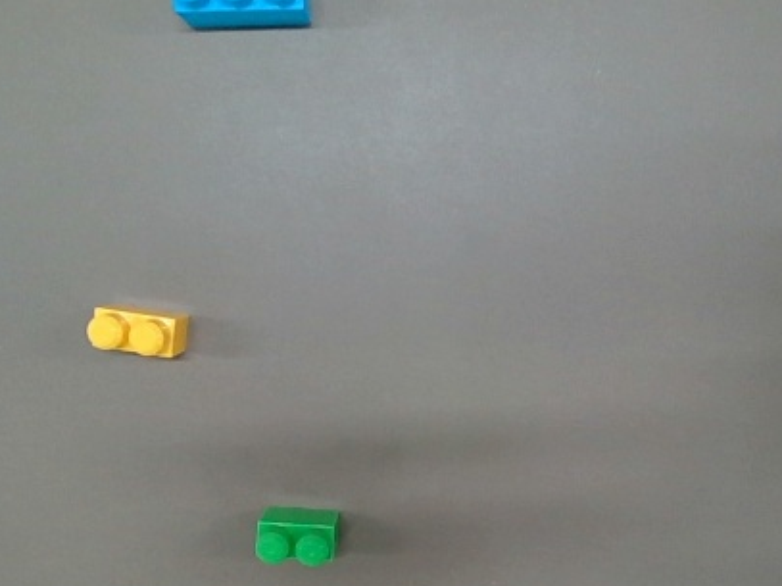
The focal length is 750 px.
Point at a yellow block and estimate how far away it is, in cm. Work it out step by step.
Position in the image: (154, 335)
Edge pixels: (87, 326), (184, 337)
Size in pixels = √((184 - 87)² + (337 - 326)²) = 98 px
True size ≈ 7.1 cm
Distance from the camera = focal length · true size / size in pixels = 750 · 7.1 / 98 = 54.3 cm
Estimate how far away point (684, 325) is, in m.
0.62
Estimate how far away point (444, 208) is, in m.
0.60
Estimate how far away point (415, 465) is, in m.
0.64
